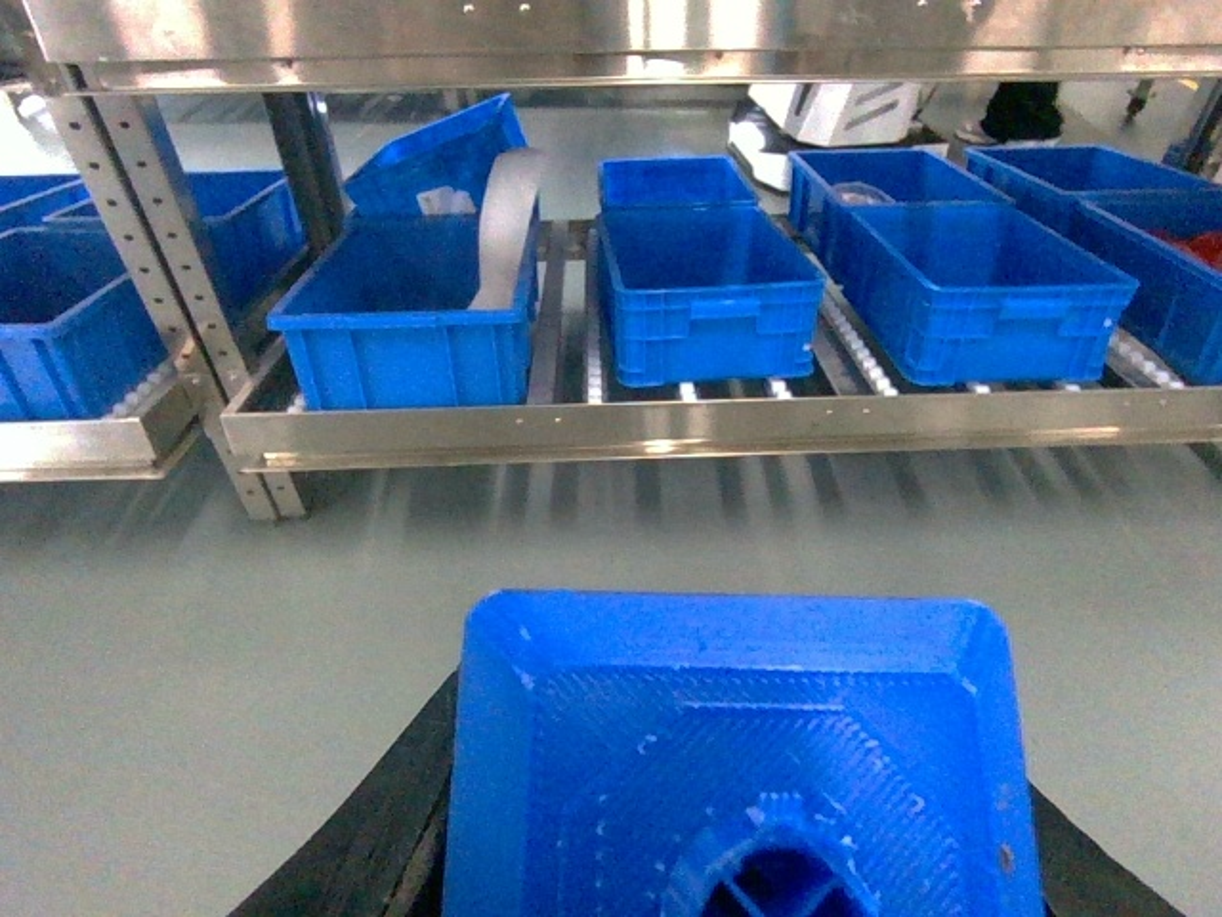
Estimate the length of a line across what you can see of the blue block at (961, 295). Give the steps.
Physical size ≈ 47.6 cm
Edge pixels: (846, 295), (1133, 295)
Size in pixels = 1133 − 846 = 287 px
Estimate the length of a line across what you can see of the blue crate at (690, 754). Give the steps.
Physical size ≈ 4.8 cm
Edge pixels: (455, 754), (1022, 754)
Size in pixels = 1022 − 455 = 567 px
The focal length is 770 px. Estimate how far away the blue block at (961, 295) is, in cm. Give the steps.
Distance = focal length × physical size / size in pixels = 770 × 47.6 / 287 = 127.7 cm
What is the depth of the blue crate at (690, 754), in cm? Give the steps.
Distance = focal length × physical size / size in pixels = 770 × 4.8 / 567 = 6.5 cm
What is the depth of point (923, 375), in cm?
121.2
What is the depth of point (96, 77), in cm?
85.8
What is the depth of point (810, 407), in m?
1.158
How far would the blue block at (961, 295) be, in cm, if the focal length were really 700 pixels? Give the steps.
Distance = focal length × physical size / size in pixels = 700 × 47.6 / 287 = 116.1 cm
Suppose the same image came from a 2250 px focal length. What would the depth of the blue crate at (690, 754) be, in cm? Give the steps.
Distance = focal length × physical size / size in pixels = 2250 × 4.8 / 567 = 19.0 cm
